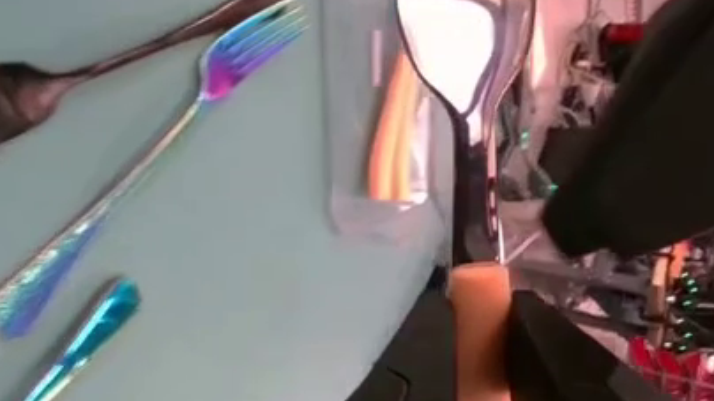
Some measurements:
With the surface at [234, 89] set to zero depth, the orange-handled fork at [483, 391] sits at -0.218 m.
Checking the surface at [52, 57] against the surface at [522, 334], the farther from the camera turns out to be the surface at [52, 57].
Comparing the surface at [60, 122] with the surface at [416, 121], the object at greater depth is the surface at [416, 121].
